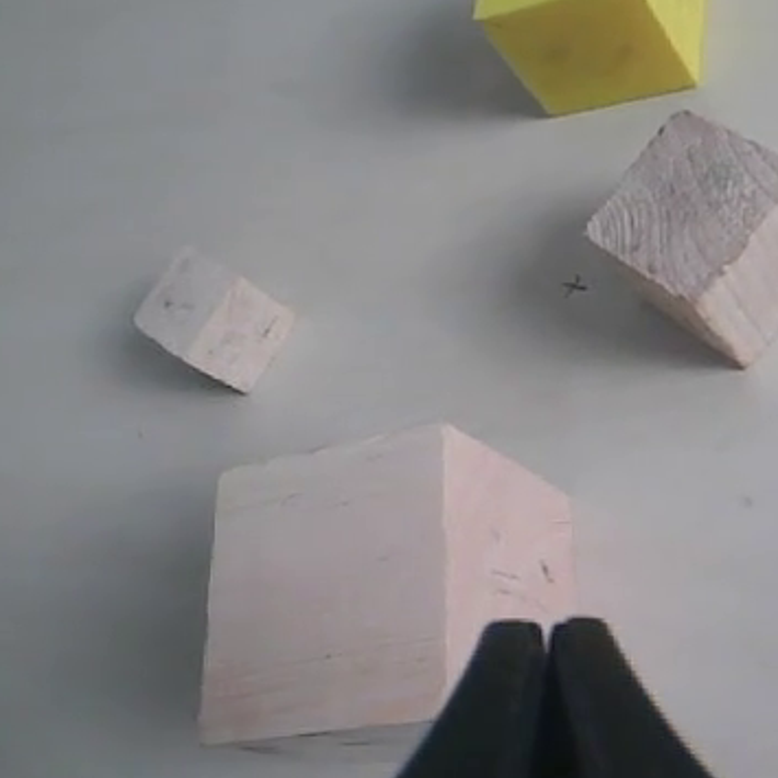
- What's the range from the camera to the small bare-wood cube?
- 0.417 m
- Quick check: width of the small bare-wood cube?
- 0.054 m
